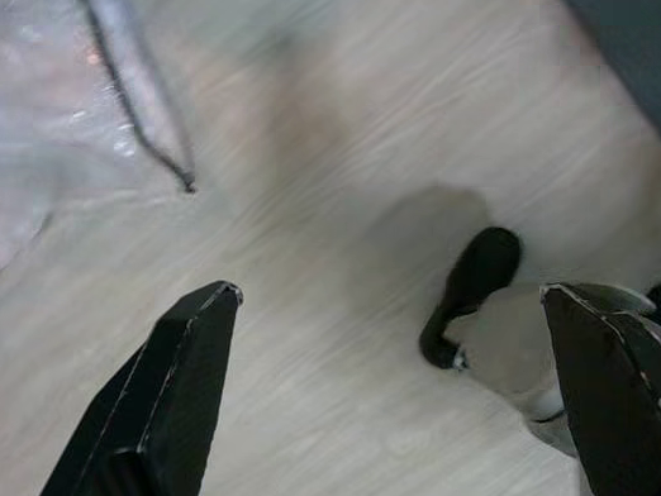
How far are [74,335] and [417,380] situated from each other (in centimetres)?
46.0

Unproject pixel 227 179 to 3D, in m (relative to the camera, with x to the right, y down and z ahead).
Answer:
(-0.128, -0.086, 0.652)

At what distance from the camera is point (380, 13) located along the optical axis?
0.61 m

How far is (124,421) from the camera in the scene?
0.07m

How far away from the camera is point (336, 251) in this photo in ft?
2.12

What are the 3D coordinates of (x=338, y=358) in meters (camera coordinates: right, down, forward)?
(0.012, 0.144, 0.669)

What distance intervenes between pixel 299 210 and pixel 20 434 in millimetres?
510

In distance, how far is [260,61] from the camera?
0.62 meters

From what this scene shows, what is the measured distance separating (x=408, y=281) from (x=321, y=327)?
127 mm

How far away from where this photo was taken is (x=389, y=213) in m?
0.63

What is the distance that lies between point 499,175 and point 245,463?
19.82 inches

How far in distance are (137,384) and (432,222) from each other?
0.57 meters

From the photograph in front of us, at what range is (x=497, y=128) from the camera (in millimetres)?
598

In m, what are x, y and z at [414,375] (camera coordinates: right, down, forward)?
(0.109, 0.164, 0.657)

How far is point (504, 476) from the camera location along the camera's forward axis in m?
0.66

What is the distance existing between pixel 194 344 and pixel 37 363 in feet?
2.47

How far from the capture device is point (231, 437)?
69.5 cm

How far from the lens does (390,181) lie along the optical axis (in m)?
0.62
